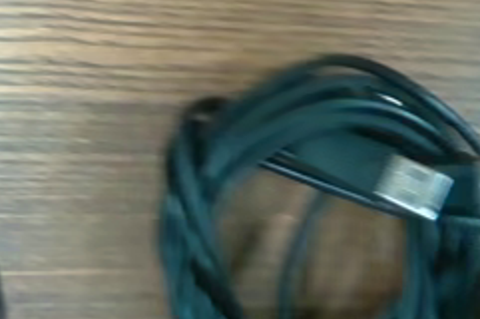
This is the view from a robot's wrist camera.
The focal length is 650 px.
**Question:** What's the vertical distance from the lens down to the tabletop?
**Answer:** approx. 18.1 cm

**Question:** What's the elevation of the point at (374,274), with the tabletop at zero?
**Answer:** approx. 0.0 cm

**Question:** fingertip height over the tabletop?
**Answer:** approx. 8.5 cm

